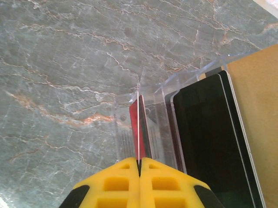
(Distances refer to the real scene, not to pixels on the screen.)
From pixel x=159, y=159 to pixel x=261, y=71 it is 0.13 metres.
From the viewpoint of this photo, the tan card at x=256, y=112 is 0.10 metres away.
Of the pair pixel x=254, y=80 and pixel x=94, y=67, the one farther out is pixel x=94, y=67.
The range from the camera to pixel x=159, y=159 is 0.18 metres.
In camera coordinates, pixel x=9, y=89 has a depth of 0.19 metres.
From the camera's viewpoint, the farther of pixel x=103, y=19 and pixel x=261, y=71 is pixel x=103, y=19.
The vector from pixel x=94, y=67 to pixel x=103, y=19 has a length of 0.07 metres.
